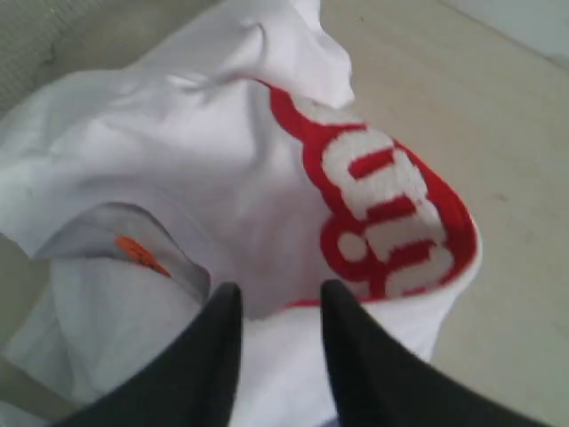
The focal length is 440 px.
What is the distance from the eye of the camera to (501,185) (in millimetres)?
302

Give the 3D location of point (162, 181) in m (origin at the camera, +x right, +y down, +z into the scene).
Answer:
(-0.077, -0.009, 0.278)

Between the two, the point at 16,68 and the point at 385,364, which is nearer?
the point at 385,364

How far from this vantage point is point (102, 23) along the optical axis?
37.6 centimetres

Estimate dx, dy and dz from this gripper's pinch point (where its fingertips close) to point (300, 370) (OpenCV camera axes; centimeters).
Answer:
(0.5, 3.5, 5.3)

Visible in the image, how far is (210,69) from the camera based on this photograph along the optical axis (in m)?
0.269

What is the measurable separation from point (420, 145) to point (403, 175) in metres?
0.104

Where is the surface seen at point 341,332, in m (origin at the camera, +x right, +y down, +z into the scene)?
(0.013, 0.030, 0.095)

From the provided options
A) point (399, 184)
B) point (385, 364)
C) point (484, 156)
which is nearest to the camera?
point (385, 364)

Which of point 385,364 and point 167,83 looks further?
point 167,83

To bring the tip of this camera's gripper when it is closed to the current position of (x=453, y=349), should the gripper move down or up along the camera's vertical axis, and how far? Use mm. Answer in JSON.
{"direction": "down", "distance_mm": 58}

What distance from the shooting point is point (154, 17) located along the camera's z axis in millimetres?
376

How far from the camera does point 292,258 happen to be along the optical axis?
28.8cm

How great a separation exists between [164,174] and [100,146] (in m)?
0.040

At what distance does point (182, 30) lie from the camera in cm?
32.0

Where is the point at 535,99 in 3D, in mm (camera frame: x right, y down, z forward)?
(185, -71, 325)

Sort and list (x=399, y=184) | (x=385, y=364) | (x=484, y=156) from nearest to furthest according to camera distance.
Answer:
(x=385, y=364), (x=399, y=184), (x=484, y=156)

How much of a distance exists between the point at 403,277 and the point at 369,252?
0.025 m

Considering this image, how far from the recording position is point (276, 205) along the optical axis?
0.284m

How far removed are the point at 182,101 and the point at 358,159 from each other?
106 millimetres

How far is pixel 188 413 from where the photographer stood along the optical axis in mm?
62

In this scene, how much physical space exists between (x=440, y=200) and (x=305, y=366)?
0.104 metres

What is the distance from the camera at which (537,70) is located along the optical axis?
33.4 centimetres

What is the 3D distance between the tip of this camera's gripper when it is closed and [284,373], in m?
0.061

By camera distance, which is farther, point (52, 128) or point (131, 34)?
point (131, 34)

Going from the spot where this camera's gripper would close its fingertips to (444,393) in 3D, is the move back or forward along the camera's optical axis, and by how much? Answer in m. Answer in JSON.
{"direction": "back", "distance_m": 0.053}

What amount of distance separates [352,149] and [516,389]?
0.170m
